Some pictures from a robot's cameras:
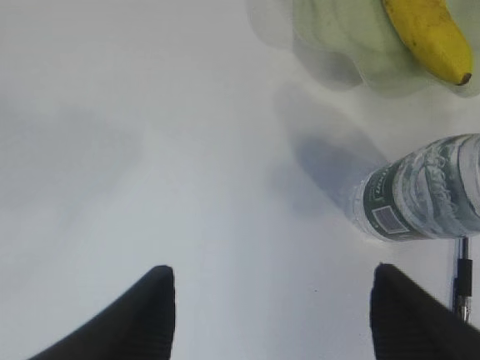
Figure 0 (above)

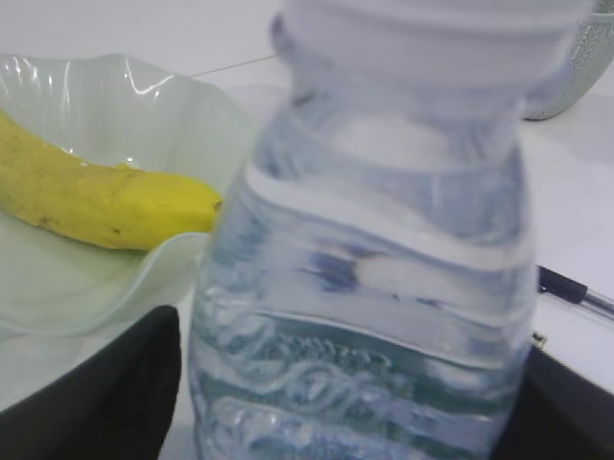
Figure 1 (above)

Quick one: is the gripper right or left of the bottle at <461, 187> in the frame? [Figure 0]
Left

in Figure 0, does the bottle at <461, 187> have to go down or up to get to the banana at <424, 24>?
Up

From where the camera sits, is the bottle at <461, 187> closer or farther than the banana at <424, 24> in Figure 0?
Closer

